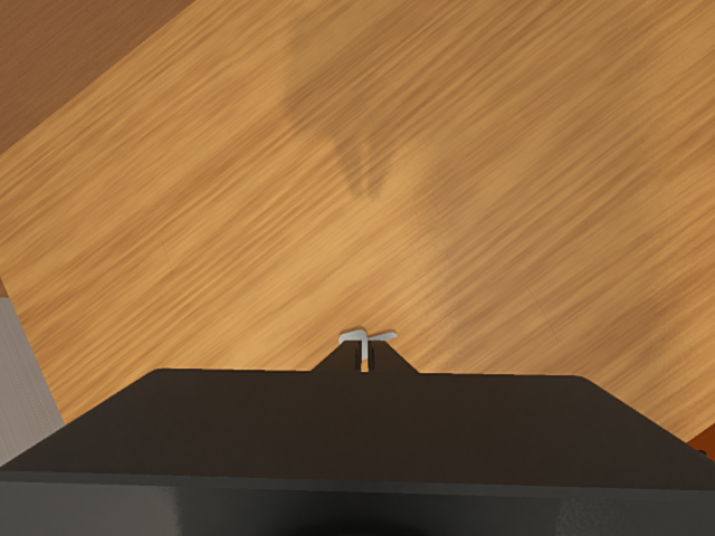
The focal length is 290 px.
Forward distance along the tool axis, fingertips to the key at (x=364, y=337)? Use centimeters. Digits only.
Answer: 9.4
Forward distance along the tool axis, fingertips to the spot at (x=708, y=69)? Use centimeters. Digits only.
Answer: 12.4
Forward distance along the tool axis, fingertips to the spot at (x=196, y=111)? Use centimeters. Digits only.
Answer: 17.4
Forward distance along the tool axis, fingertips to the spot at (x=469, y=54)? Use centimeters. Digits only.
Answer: 15.3
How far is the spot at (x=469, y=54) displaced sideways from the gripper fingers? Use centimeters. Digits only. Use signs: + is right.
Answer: +9.8
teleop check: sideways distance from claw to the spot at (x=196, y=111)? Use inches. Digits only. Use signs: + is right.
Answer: -7.1
